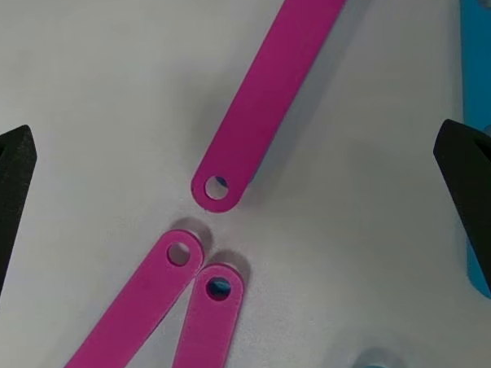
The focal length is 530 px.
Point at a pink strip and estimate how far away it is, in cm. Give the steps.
Position in the image: (288, 49)
Edge pixels: (264, 38), (314, 64)
Apparent span = sqrt((314 - 264)^2 + (64 - 38)^2) = 56 px
Actual span ≈ 2.1 cm
Distance from the camera = focal length * actual span / apparent span = 530 * 2.1 / 56 = 19.9 cm
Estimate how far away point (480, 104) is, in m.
0.189
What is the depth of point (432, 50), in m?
0.201
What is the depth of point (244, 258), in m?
0.215
